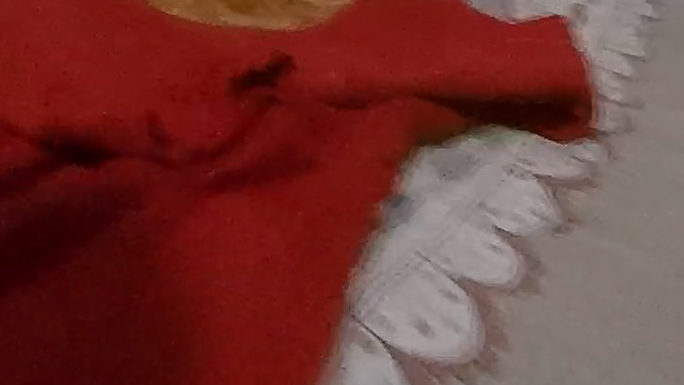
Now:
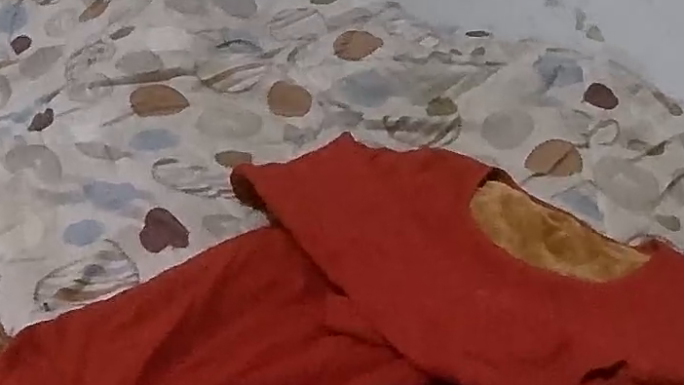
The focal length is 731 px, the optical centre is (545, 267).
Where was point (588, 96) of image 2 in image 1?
out of view
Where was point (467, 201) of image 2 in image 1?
out of view
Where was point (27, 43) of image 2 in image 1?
out of view
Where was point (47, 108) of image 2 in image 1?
out of view
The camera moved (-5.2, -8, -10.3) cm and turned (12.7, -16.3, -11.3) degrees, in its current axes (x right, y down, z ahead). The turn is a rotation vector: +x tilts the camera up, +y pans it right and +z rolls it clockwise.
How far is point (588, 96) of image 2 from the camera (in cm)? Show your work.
In image 1: out of view, so can't triangulate
Depth by eye ≈ 85.9 cm
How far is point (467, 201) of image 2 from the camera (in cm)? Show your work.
In image 1: out of view, so can't triangulate
Depth by eye ≈ 63.0 cm
